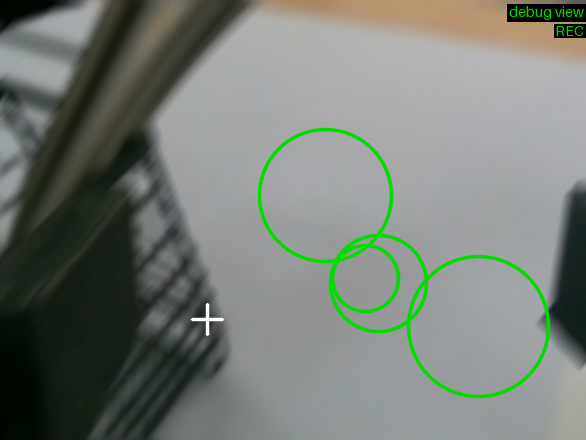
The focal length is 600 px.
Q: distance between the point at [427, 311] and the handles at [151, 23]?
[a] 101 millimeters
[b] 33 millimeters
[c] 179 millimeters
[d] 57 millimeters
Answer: [c]
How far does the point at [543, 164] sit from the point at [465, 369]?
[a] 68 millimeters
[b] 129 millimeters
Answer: [b]
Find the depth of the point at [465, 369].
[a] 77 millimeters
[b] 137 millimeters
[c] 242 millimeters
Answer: [c]
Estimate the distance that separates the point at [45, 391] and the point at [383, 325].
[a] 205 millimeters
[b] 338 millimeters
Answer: [a]
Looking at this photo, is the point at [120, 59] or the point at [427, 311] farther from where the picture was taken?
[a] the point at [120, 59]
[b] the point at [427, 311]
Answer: [b]
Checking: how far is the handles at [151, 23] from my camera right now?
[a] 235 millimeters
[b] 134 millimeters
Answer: [b]
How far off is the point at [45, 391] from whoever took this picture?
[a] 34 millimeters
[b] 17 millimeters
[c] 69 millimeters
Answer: [c]
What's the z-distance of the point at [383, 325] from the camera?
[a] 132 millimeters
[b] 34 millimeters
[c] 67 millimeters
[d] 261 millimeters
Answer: [d]
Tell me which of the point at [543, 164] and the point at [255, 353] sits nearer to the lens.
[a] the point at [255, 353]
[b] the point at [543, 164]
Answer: [a]
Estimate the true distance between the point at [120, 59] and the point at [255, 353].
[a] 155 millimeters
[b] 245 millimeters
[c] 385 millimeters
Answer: [a]
